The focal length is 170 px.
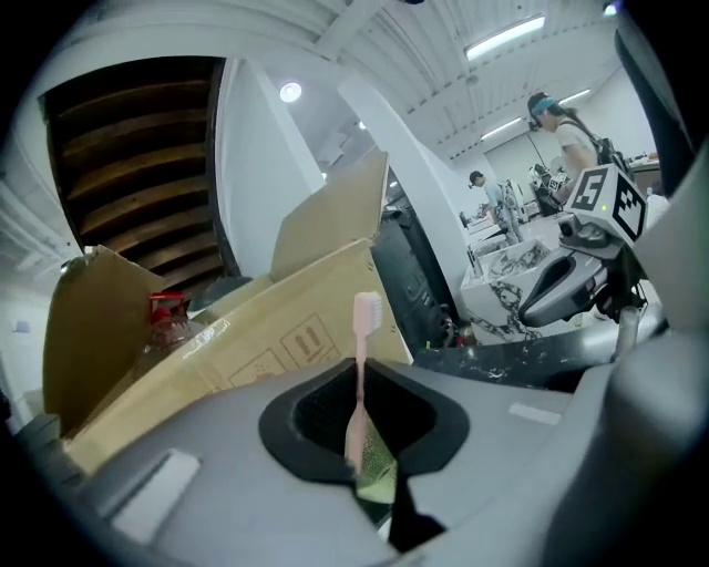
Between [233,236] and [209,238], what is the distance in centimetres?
23.4

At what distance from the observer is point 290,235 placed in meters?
0.556

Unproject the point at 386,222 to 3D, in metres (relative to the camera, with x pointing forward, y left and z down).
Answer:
(0.959, -0.178, -0.352)

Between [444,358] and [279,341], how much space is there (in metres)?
0.310

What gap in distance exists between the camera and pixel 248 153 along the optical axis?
707 millimetres

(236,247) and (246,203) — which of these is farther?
(236,247)

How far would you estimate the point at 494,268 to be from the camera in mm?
825

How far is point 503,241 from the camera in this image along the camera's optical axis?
101.6 centimetres

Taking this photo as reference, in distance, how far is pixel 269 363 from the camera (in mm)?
139

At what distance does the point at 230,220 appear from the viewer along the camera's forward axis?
1.309 meters

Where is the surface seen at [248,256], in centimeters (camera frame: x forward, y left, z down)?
(127.7, 91.7, -21.0)

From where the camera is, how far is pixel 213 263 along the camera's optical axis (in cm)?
135.5

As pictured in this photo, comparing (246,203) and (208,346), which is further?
(246,203)

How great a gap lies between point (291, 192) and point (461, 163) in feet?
17.876

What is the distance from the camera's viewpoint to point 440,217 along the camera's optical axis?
102.4 centimetres

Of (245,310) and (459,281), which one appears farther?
(459,281)

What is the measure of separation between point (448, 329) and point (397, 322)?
1.737ft
